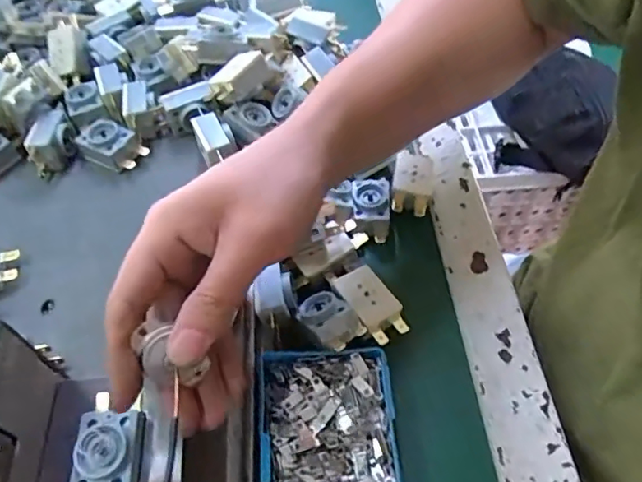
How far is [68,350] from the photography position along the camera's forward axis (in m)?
0.298

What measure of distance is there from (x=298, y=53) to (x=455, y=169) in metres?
0.153

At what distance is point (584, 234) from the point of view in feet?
1.215

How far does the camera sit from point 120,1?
45.9 cm

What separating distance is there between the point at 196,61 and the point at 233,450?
27.7 cm

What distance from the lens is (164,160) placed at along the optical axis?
1.249ft

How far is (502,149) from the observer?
27.20 inches

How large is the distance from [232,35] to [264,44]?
3.0 centimetres

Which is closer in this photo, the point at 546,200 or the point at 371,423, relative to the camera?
the point at 371,423

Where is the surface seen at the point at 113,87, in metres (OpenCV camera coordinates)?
(-0.155, -0.114, 0.390)

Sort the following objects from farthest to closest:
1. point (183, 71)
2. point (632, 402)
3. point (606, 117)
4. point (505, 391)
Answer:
point (606, 117), point (183, 71), point (505, 391), point (632, 402)

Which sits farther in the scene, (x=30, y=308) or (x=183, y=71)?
(x=183, y=71)

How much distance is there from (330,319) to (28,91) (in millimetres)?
266

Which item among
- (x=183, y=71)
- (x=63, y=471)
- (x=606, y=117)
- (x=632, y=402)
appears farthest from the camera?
(x=606, y=117)

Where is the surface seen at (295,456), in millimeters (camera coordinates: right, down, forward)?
(-13, 110, 273)

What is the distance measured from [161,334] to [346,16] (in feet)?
2.126

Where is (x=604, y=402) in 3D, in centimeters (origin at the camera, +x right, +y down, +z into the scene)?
(15.1, 8.6, 29.3)

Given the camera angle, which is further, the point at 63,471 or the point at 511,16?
the point at 511,16

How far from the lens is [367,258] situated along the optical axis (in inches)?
14.06

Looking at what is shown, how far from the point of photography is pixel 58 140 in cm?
37.1

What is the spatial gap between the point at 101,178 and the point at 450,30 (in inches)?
9.84

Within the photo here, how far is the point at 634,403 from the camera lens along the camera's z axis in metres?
0.277

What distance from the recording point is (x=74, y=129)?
381 mm
